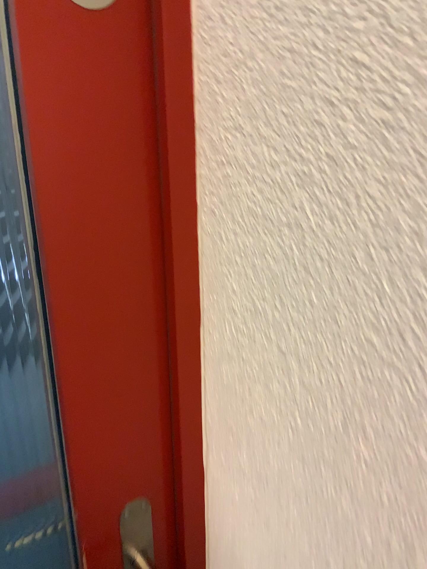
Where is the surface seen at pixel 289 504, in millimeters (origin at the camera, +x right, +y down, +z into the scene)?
(66, 194, 408)

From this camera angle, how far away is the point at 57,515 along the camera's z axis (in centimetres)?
57

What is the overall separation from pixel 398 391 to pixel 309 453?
120mm

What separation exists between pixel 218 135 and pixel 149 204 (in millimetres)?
94

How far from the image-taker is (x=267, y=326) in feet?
1.30

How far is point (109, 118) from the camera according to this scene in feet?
1.38

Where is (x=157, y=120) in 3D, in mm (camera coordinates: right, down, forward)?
(-48, -140, 421)

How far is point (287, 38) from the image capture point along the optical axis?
32 centimetres

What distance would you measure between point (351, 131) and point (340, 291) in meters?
0.10

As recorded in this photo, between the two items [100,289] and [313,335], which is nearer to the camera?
[313,335]

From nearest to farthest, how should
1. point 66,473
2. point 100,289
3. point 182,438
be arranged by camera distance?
1. point 100,289
2. point 66,473
3. point 182,438

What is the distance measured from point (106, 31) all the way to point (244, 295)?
25 cm

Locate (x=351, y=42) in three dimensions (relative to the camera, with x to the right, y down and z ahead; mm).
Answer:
(82, -140, 282)

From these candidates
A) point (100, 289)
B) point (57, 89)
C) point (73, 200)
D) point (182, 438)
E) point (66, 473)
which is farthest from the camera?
point (182, 438)

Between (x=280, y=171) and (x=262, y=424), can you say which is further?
(x=262, y=424)

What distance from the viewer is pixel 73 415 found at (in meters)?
0.46

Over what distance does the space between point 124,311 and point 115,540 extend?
0.26 metres

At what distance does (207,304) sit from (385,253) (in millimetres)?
226

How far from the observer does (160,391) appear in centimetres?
52

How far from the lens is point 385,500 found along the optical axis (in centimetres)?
32

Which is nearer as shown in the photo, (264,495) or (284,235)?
(284,235)

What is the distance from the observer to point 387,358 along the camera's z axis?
0.98 ft

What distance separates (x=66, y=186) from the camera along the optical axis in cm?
41
